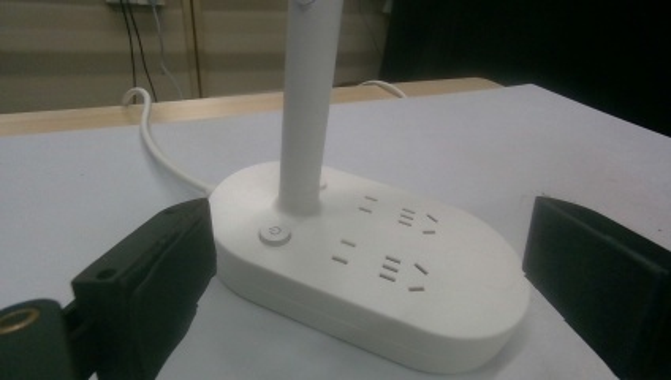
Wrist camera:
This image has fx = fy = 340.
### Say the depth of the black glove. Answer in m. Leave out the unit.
not in the image

### is there a round power button here
yes

### Does this frame include the column?
yes

### Check whether the distance from the camera to the point at <21, 26> exceeds 0.5 meters.
yes

